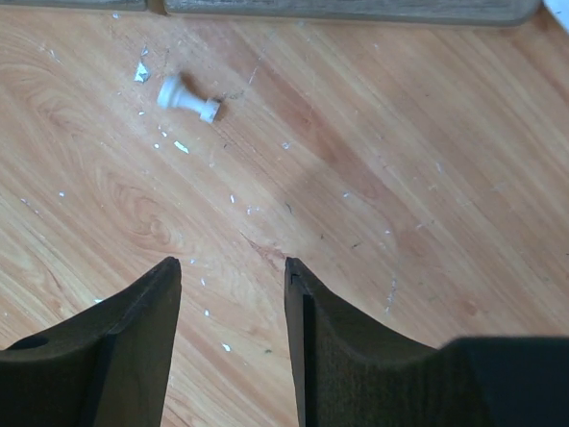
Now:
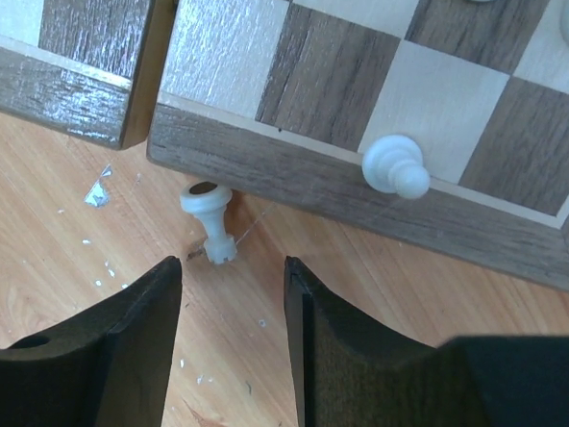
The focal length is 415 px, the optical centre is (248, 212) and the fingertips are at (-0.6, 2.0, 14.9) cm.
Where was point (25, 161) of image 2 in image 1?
[87, 61]
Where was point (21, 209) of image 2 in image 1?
[91, 100]
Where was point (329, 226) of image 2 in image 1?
[305, 35]
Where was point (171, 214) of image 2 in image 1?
[196, 72]
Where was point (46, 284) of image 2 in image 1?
[120, 157]
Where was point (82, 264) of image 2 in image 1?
[142, 133]
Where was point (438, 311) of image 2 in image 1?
[424, 96]
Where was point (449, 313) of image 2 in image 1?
[433, 96]
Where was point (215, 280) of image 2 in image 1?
[241, 118]
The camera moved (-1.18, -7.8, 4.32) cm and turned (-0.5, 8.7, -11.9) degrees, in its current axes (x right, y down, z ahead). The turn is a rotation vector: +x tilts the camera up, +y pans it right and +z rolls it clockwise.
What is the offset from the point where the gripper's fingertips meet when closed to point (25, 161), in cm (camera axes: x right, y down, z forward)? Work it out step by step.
In image 1: (87, 61)
Lens distortion: small
Corrected for the turn = (87, 61) rotated by (0.5, -8.7, 11.9) degrees = (48, 7)
Disparity in y = 7 - 161 = -154 px
Pixels from centre = 7 - 212 = -205 px
Depth = (focal length × move down - pixels from centre × move ahead) / disparity = (415 × (-7.8) - (-205) × 4.32) / (-154) = (-3237 - (-885.6)) / (-154) = -2351.4 / (-154) = 15.3 cm
Right of the camera = (x - centre x) × depth / focal length = (25 - 248) × 15.3 / 415 = -8.2 cm
Down from the camera = (y - centre y) × depth / focal length = (161 - 212) × 15.3 / 415 = -1.9 cm
Offset = (right, down, depth) - fingertips = (-8.2, -1.9, 15.3) - (-0.6, 2.0, 14.9) = (-7.6, -3.9, 0.4) cm
Would the fingertips close on that exact spot? no
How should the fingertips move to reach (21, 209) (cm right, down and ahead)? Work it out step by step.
In image 1: (91, 100)
Lens distortion: small
Corrected for the turn = (91, 100) rotated by (0.5, -8.7, 11.9) degrees = (44, 49)
Disparity in y = 49 - 209 = -160 px
Pixels from centre = 49 - 212 = -163 px
Depth = (focal length × move down - pixels from centre × move ahead) / disparity = (415 × (-7.8) - (-163) × 4.32) / (-160) = (-3237 - (-704.16)) / (-160) = -2532.84 / (-160) = 15.8 cm
Right of the camera = (x - centre x) × depth / focal length = (21 - 248) × 15.8 / 415 = -8.6 cm
Down from the camera = (y - centre y) × depth / focal length = (209 - 212) × 15.8 / 415 = -0.1 cm
Offset = (right, down, depth) - fingertips = (-8.6, -0.1, 15.8) - (-0.6, 2.0, 14.9) = (-8.0, -2.1, 0.9) cm
Would the fingertips close on that exact spot? no
